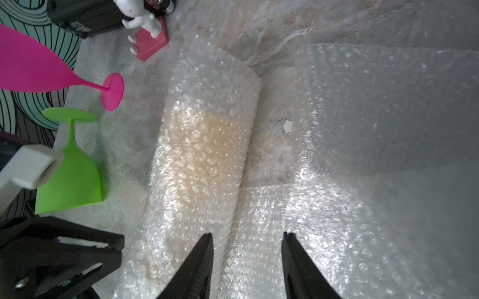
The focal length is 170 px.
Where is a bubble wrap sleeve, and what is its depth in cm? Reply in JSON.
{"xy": [212, 100], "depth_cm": 15.4}
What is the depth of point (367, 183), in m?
0.163
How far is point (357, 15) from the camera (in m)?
0.179
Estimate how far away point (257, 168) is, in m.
0.207
